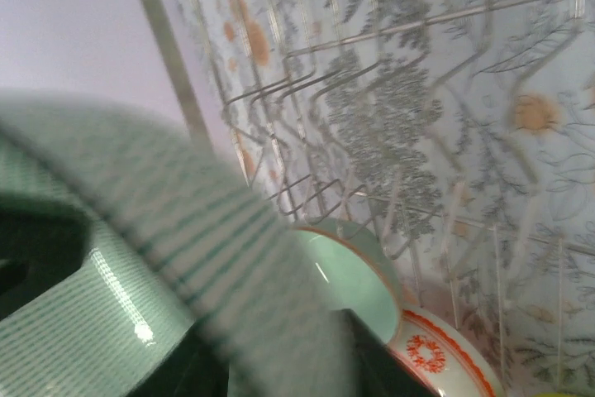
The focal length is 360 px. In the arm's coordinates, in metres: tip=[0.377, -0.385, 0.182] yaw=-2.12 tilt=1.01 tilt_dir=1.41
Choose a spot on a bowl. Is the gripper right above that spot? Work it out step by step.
Bowl: pixel (359, 262)
Spot straight below the gripper: (585, 125)
Gap right in the picture ~ -0.047 m
Gap up in the picture ~ -0.098 m
Picture right, in the arm's axes = (cos(yaw), sin(yaw)) = (cos(-2.12), sin(-2.12)) = (-0.522, -0.853)
Picture up, in the arm's axes = (-sin(yaw), cos(yaw)) = (0.853, -0.522)
Move = gap right * picture right + gap up * picture up = -0.047 * (-0.522, -0.853) + (-0.098) * (0.853, -0.522) = (-0.059, 0.091) m
Target = tip + move = (0.377, -0.385) + (-0.059, 0.091) = (0.318, -0.294) m
Distance to move = sqrt((-0.059)**2 + 0.091**2) = 0.108 m
Lined up (within 0.02 m)? 0.108 >= 0.02, so no
